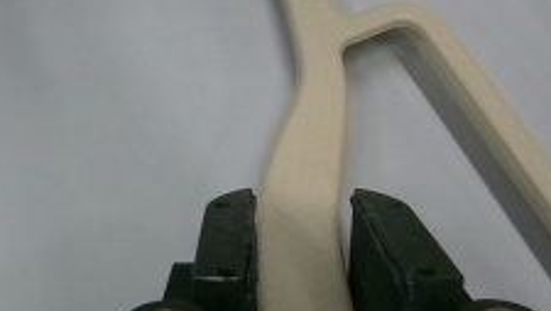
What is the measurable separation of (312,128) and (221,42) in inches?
2.03

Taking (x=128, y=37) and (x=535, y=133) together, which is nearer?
(x=535, y=133)

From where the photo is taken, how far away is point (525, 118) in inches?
5.12

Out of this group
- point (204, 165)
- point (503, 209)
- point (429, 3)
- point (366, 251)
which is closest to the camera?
point (366, 251)

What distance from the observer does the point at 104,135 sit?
13.5 cm

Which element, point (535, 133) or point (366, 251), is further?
point (535, 133)

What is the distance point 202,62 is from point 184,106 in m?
0.015

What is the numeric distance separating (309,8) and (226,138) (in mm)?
38

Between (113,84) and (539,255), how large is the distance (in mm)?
109

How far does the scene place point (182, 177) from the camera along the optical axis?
12.8 cm

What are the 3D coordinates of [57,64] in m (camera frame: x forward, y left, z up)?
(0.148, 0.060, 0.025)

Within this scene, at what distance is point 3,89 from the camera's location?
14.5 cm

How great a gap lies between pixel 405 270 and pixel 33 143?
104 millimetres

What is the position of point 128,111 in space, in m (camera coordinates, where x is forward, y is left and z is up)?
(0.138, 0.038, 0.011)

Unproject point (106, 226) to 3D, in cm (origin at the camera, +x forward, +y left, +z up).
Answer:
(12.2, 4.0, -1.7)

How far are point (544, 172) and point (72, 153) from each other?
0.108 meters

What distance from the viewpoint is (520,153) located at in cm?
11.2

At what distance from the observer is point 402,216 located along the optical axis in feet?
0.288

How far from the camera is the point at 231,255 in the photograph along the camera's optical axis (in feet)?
0.250

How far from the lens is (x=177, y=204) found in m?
0.124

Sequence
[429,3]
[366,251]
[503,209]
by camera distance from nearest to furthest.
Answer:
1. [366,251]
2. [503,209]
3. [429,3]

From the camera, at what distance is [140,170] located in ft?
0.425

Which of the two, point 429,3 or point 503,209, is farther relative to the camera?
point 429,3
